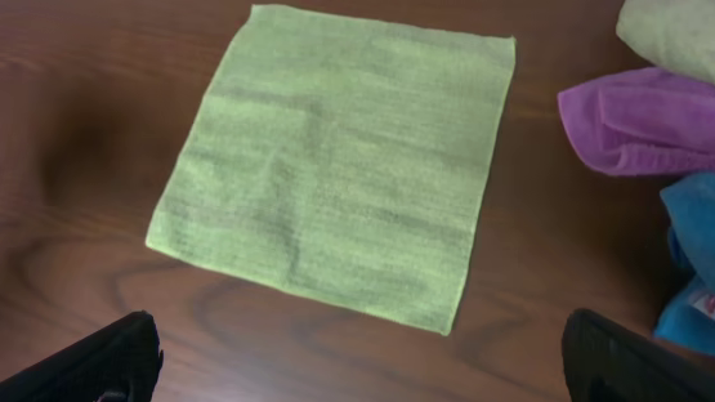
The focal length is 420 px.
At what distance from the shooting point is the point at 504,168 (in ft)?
1.240

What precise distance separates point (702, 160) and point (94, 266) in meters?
0.531

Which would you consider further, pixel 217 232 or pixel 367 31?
pixel 367 31

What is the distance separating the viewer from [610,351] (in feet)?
0.252

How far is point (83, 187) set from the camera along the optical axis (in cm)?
43.4

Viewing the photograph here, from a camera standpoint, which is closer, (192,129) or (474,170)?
(474,170)

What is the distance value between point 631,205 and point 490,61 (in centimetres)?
18.6

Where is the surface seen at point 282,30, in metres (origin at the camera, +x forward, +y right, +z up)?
(0.465, -0.085, 0.193)

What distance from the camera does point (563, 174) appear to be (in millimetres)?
369

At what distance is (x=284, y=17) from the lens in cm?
47.1

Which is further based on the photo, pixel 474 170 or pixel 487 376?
pixel 474 170

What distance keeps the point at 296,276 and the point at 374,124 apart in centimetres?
16.3

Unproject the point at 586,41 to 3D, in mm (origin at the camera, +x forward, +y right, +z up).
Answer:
(408, 227, 158)

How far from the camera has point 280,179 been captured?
0.401 m

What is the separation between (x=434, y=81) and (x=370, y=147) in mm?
95

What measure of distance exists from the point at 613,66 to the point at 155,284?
48.1 cm

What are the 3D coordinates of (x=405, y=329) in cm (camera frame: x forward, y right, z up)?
(34.5, 3.9, -10.5)

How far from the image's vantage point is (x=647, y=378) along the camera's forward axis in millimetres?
68

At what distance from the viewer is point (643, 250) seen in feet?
1.113

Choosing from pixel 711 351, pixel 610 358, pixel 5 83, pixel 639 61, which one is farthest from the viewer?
pixel 5 83

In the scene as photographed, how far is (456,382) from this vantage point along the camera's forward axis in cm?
32.8

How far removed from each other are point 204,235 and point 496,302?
268mm

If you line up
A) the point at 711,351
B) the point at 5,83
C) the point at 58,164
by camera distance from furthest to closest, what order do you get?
the point at 5,83 → the point at 58,164 → the point at 711,351
